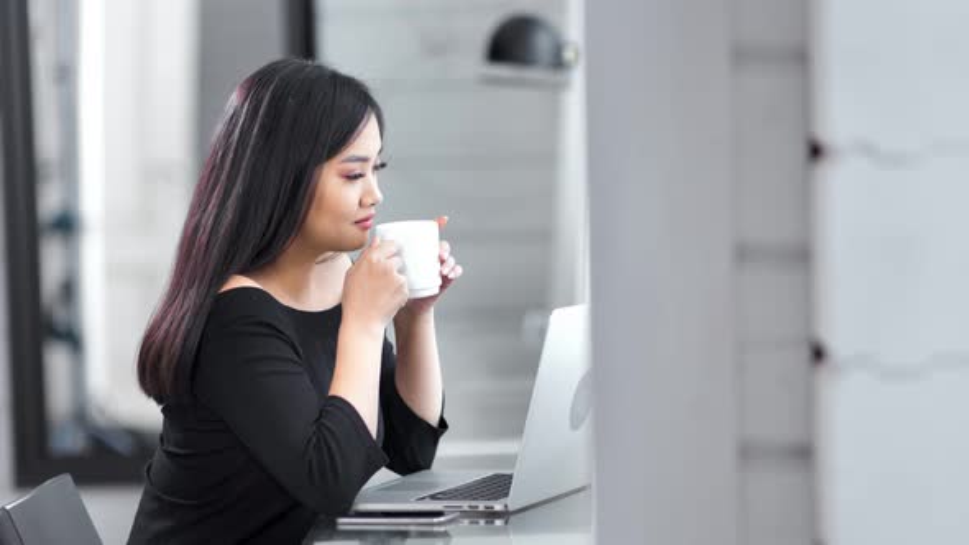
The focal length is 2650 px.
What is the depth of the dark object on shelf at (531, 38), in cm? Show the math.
Edge pixels: (488, 41), (578, 52)
True size: about 18.2 cm
Apparent size = sqrt((578 - 488)^2 + (52 - 41)^2) = 91 px
Depth = focal length * true size / apparent size = 2650 * 18.2 / 91 = 530.0 cm
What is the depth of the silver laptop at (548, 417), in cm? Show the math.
Edge pixels: (367, 511), (586, 305)
True size: about 36.9 cm
Apparent size = sqrt((586 - 367)^2 + (511 - 305)^2) = 301 px
Depth = focal length * true size / apparent size = 2650 * 36.9 / 301 = 324.9 cm
